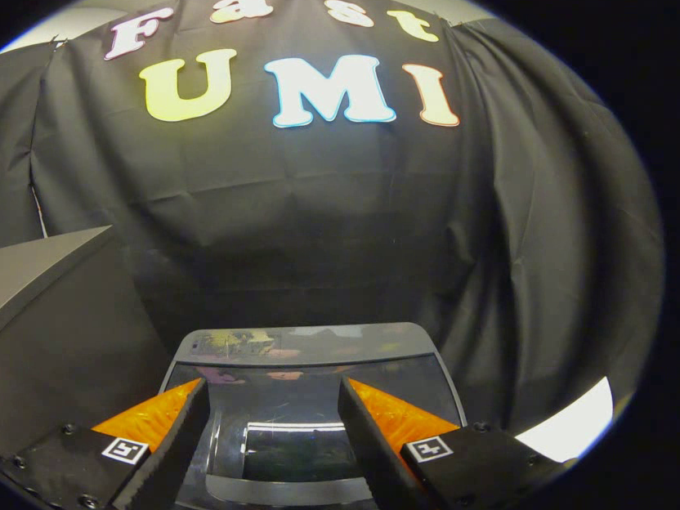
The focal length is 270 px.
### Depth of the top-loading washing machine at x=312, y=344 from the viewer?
Around 347 millimeters

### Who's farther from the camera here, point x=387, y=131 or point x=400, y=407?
Point x=387, y=131

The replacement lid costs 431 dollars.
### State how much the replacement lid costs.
The replacement lid costs 431 dollars.

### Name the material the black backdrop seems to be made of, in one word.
Fabric

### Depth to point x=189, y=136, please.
Around 643 millimeters

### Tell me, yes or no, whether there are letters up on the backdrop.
Yes, there are.

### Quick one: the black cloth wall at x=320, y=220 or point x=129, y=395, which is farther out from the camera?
The black cloth wall at x=320, y=220

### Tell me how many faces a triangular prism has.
A triangular prism has five faces.

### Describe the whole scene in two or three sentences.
A gripper with two orange and black fingers points toward an appliance with a dark, glossy lid. Behind it hangs a black curtain with colourful letters spelling "Fast UMI". A grey box-like object stands on the left.

